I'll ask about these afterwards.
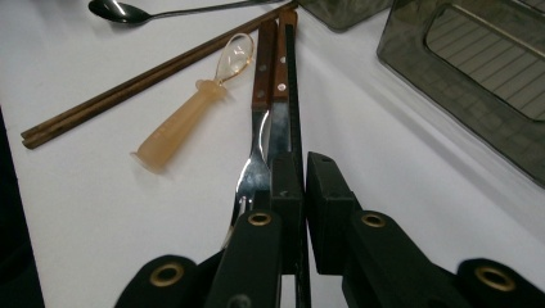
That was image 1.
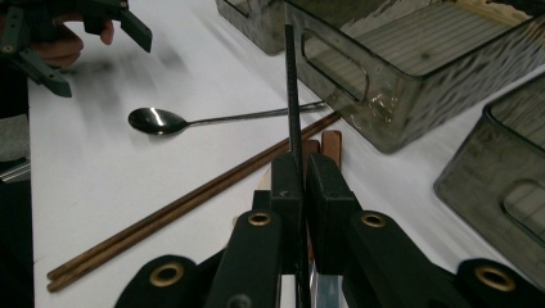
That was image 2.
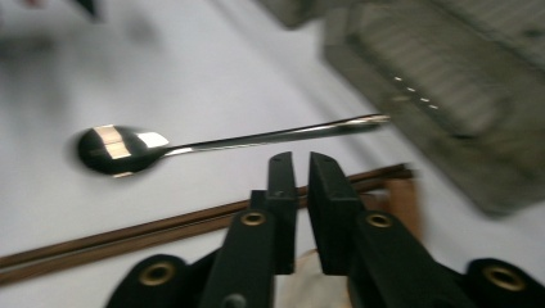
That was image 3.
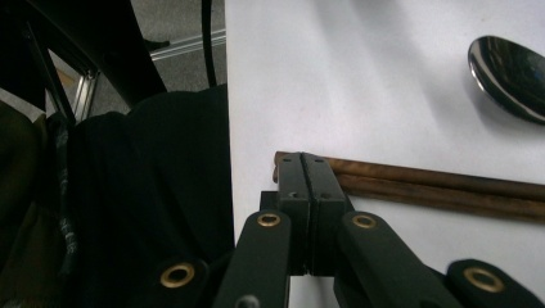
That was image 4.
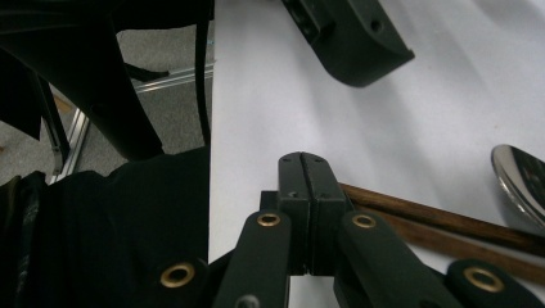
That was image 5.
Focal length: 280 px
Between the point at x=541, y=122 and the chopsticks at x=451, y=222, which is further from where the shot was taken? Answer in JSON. {"result": "point at x=541, y=122"}
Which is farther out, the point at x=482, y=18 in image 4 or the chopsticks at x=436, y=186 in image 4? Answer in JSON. {"result": "point at x=482, y=18 in image 4"}
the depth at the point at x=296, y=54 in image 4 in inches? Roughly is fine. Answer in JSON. {"result_in": 6}
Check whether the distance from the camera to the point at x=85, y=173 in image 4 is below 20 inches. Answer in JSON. {"result": true}
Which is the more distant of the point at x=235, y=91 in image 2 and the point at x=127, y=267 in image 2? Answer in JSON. {"result": "point at x=235, y=91 in image 2"}
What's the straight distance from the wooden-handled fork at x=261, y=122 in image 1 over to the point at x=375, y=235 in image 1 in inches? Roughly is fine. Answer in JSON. {"result_in": 5}
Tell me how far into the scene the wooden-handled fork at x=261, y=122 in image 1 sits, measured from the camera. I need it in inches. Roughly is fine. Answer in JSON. {"result_in": 8}
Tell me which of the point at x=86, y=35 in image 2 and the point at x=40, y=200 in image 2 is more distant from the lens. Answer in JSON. {"result": "point at x=86, y=35 in image 2"}
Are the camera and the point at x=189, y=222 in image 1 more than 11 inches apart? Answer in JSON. {"result": false}
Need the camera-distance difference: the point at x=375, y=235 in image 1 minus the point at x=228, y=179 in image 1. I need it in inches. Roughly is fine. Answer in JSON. {"result_in": -4}
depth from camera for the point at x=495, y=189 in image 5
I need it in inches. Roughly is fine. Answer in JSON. {"result_in": 4}
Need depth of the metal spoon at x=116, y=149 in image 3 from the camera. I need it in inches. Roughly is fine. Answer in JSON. {"result_in": 6}
